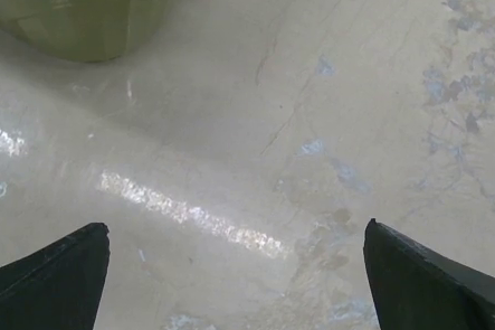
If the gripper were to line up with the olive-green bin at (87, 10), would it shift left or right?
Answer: left
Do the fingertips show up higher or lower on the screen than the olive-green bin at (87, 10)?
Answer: lower
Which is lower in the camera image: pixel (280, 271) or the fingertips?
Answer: pixel (280, 271)
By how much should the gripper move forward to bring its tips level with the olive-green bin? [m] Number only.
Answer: 0.118
